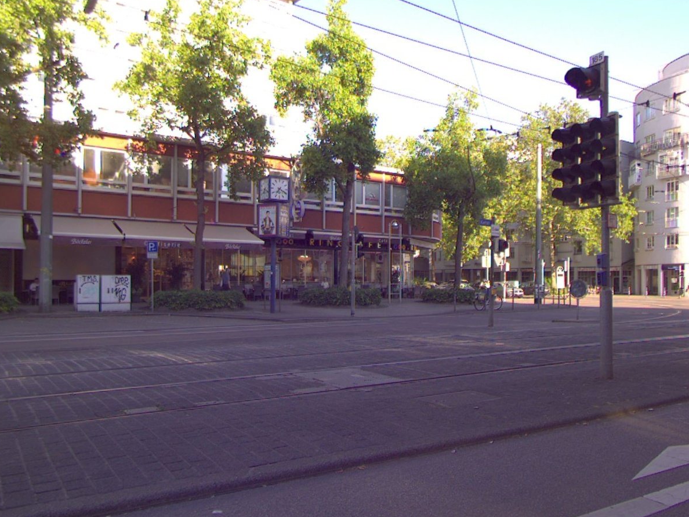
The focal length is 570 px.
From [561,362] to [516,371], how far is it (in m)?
1.31

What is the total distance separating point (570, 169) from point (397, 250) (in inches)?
1274

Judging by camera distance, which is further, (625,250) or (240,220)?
(625,250)

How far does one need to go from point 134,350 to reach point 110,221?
17635mm

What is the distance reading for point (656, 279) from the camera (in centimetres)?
6497

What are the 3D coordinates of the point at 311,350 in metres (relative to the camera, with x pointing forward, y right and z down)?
(10.10, -0.60, 1.58)

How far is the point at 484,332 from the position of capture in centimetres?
1394

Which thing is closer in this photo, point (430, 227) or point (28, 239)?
point (28, 239)

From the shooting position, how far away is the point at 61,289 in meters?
27.2

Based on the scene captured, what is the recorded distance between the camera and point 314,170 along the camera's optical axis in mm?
28056

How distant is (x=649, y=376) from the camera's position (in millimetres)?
7819

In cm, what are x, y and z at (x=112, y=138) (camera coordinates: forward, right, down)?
(2682, -1104, -546)

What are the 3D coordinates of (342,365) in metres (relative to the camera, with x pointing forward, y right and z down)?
(8.60, -0.04, 1.55)

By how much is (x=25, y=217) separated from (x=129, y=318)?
11.1 metres

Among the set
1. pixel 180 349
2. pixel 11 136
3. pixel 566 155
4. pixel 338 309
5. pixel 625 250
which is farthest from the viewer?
pixel 625 250

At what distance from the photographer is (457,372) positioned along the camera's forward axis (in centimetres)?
808

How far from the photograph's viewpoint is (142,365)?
819 cm

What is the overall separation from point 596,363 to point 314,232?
26.2m

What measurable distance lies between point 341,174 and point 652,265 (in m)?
60.3

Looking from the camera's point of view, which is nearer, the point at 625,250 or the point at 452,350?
the point at 452,350

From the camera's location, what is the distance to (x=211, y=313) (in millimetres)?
21724

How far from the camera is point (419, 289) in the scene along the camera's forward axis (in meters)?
34.8

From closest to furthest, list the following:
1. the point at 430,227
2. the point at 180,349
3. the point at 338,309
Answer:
the point at 180,349 → the point at 338,309 → the point at 430,227
